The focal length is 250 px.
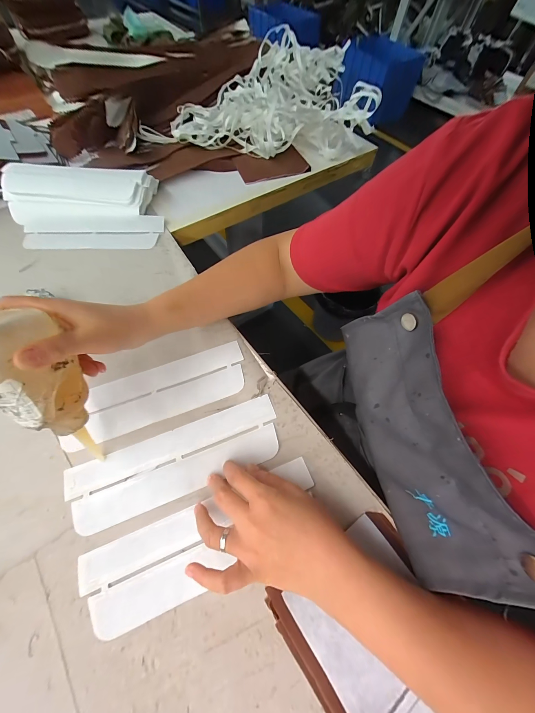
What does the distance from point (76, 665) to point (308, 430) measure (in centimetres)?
27.4

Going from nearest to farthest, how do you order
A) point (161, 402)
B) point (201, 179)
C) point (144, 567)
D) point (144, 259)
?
point (144, 567), point (161, 402), point (144, 259), point (201, 179)

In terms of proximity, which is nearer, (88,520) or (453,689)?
(453,689)

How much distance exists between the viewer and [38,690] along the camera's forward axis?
0.196 m

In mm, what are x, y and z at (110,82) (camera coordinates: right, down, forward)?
(-325, -568, 520)

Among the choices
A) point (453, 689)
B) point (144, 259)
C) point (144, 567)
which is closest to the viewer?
point (453, 689)

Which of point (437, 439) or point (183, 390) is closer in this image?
point (437, 439)

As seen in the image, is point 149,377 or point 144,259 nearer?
point 149,377

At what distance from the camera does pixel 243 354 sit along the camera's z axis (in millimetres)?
329

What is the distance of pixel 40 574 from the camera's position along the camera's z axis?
0.743 feet

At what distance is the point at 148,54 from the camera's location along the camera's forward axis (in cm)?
54.4

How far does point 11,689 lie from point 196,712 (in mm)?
145

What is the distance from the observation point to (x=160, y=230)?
0.436 metres

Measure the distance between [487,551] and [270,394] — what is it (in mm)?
218

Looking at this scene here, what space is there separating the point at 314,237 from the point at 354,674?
1.304ft

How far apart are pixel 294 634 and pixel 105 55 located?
0.946m

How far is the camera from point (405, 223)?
0.189 metres

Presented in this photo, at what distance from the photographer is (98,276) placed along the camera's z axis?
377 mm

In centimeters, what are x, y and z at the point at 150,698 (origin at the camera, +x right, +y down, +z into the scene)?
(-9.2, 27.0, 19.8)

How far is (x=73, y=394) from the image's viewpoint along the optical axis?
0.718 feet

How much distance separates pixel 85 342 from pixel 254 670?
1.011 ft

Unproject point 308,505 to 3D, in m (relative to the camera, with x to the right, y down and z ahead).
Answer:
(0.035, 0.125, 0.211)

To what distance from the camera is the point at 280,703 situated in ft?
0.650
